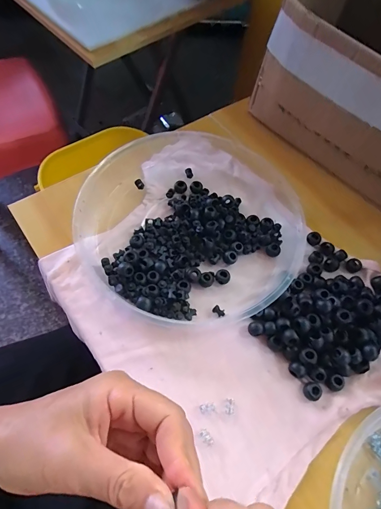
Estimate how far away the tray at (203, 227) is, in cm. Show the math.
Endpoints: (72, 228), (306, 228)
True size ≈ 26.2 cm
Size in pixels = 306 - 72 = 234 px
Focal length ≈ 320 px
Distance = focal length · true size / size in pixels = 320 · 26.2 / 234 = 35.8 cm
